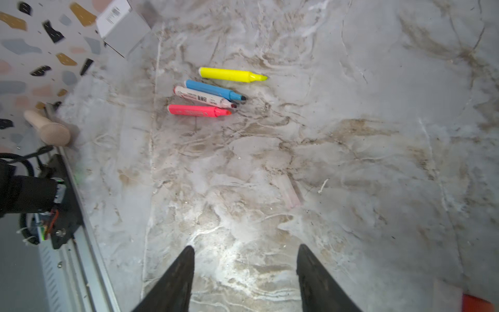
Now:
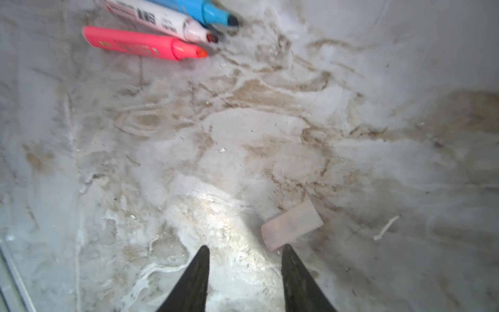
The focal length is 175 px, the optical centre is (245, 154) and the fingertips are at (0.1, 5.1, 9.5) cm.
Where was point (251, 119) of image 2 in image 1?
[253, 141]
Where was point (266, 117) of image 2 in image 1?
[261, 139]
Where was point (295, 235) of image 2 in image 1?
[279, 197]
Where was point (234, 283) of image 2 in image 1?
[247, 232]
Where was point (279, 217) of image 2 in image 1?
[270, 189]
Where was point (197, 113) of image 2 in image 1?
[225, 141]
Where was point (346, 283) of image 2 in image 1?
[307, 219]
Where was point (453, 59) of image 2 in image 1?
[339, 107]
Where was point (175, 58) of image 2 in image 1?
[215, 115]
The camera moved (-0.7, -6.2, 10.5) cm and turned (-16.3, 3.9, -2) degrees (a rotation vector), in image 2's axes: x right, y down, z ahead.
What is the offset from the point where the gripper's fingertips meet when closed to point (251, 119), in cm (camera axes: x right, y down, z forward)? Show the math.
In image 1: (253, 141)
Lens distortion: small
With the camera's turn undone = (253, 141) rotated by (16.3, -3.9, 2) degrees = (243, 89)
Parallax in y = 89 - 119 = -30 px
Pixels from centre = 89 - 154 = -65 px
Depth = (focal length × move down - pixels from centre × move ahead) / parallax = (175 × (-6.2) - (-65) × 10.5) / (-30) = (-1085 - (-682.5)) / (-30) = -402.5 / (-30) = 13.4 cm
Right of the camera ≈ 0.4 cm
Down from the camera ≈ -2.5 cm
Offset = (right, down, depth) - fingertips = (0.4, -2.5, 13.4) - (0.1, 5.1, 9.5) = (0.3, -7.6, 3.9) cm
Between the fingers? no
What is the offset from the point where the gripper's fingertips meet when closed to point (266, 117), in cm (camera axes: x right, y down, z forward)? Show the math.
In image 1: (261, 139)
Lens distortion: small
With the camera's turn undone = (261, 139) rotated by (16.3, -3.9, 2) degrees = (251, 87)
Parallax in y = 87 - 117 = -30 px
Pixels from centre = 87 - 154 = -67 px
Depth = (focal length × move down - pixels from centre × move ahead) / parallax = (175 × (-6.2) - (-67) × 10.5) / (-30) = (-1085 - (-703.5)) / (-30) = -381.5 / (-30) = 12.7 cm
Right of the camera = (x - centre x) × depth / focal length = (266 - 245) × 12.7 / 175 = 1.5 cm
Down from the camera = (y - centre y) × depth / focal length = (117 - 154) × 12.7 / 175 = -2.7 cm
Offset = (right, down, depth) - fingertips = (1.5, -2.7, 12.7) - (0.1, 5.1, 9.5) = (1.4, -7.8, 3.2) cm
Between the fingers? no
